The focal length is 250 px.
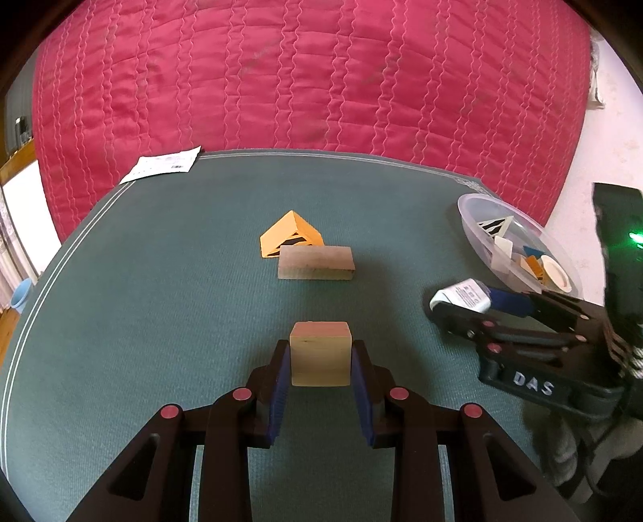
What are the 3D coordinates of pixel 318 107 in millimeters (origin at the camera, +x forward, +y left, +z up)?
(387, 9, 332)

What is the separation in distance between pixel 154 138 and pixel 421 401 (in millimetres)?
577

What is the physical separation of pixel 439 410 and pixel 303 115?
1.611 feet

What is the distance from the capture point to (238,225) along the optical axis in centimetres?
23.9

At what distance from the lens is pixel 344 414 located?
0.412ft

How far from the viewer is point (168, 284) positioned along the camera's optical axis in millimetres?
176

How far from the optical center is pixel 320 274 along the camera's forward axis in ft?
0.635

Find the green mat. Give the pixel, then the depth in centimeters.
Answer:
[161,321], 15.1 centimeters

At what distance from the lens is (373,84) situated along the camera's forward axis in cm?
36.1

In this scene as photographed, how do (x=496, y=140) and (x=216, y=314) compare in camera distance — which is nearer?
(x=216, y=314)

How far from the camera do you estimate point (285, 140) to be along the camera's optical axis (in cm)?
42.3

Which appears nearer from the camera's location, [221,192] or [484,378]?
[484,378]

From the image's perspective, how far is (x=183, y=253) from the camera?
0.202 meters

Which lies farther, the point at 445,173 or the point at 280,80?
the point at 445,173

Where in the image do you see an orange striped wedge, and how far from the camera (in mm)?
(287, 233), 198 mm

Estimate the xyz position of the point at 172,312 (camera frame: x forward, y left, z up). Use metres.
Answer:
(0.158, 0.112, -0.023)

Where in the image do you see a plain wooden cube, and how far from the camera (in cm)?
(320, 363), 11.6 cm

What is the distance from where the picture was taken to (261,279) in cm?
19.1

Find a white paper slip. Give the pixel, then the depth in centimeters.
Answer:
(163, 169), 32.8 centimeters

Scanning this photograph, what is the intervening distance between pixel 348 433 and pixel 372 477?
3.0 cm

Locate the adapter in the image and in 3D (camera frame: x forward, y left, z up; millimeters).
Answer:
(462,295), at (159, -101, -10)

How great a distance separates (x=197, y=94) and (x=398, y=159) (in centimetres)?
43.8

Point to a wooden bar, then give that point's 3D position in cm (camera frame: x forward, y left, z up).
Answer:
(316, 263), at (19.0, 0.5, 1.4)
